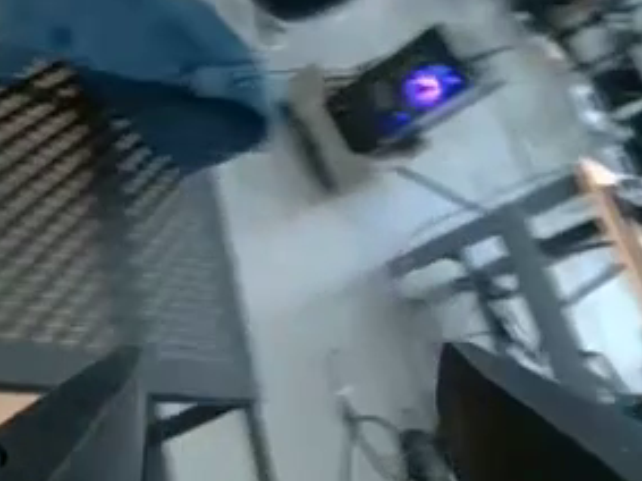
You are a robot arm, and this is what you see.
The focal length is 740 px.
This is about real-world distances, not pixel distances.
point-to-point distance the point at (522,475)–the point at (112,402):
0.05 m
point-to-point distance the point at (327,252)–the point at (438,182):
1.38 m
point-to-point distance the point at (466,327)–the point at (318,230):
0.81 m
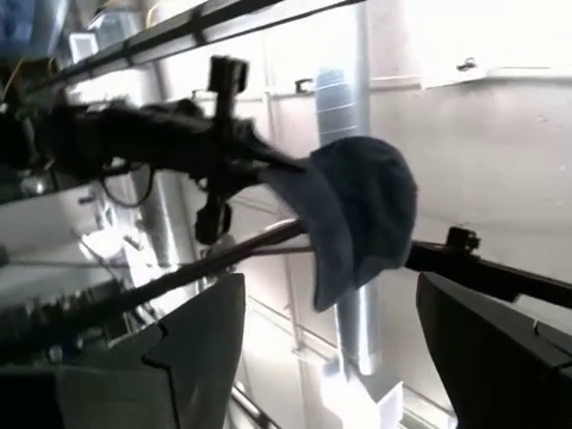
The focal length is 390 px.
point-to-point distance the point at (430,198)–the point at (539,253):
0.65 m
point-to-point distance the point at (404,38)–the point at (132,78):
3.46 m
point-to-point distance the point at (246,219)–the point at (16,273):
3.18 m
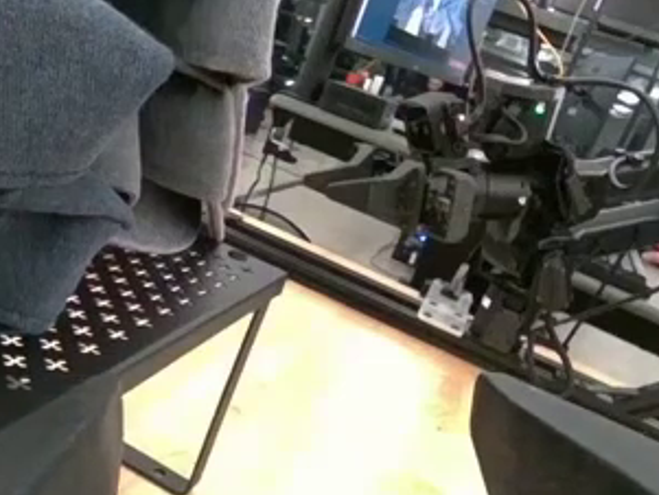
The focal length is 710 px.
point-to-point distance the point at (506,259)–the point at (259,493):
0.42 m
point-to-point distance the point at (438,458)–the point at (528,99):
0.32 m
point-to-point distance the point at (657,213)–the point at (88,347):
0.67 m
